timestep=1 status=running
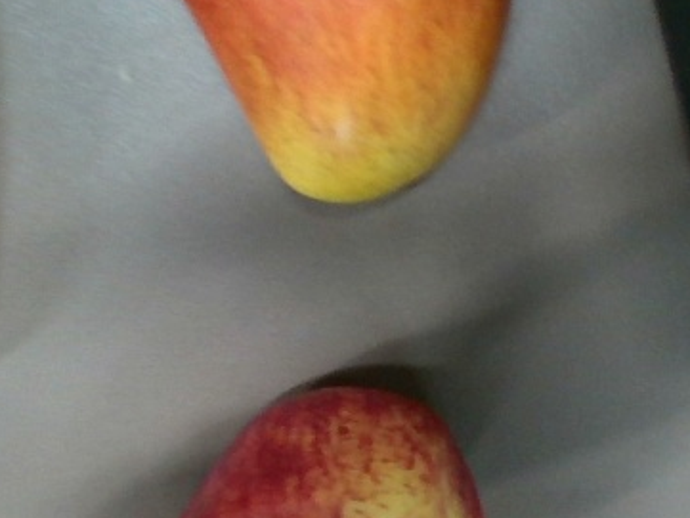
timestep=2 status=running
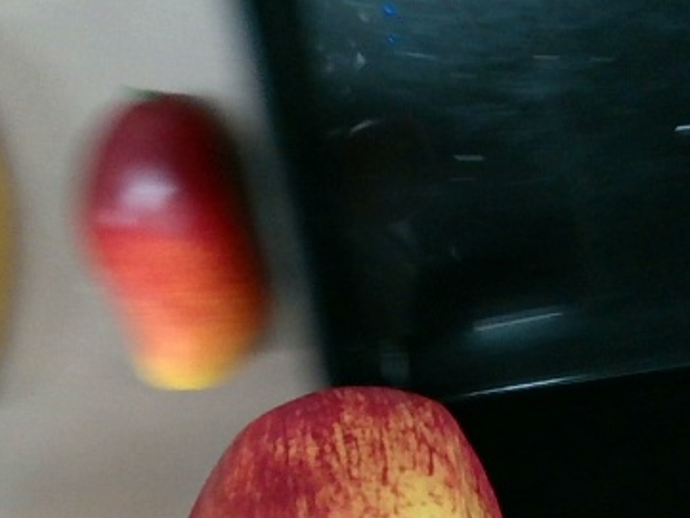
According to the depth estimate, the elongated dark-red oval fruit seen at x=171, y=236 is 0.27 metres from the camera.
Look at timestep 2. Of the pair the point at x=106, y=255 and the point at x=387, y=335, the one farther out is the point at x=387, y=335.
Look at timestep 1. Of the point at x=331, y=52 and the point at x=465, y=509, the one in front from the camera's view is the point at x=331, y=52.
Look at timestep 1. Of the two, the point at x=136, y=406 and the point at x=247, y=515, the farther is the point at x=136, y=406.
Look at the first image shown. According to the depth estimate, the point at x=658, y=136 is 0.17 metres from the camera.
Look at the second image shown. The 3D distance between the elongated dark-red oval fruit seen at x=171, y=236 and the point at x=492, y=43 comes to 0.15 metres.
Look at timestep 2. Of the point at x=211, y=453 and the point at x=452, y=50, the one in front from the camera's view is the point at x=452, y=50.
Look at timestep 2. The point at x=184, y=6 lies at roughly 0.30 metres from the camera.
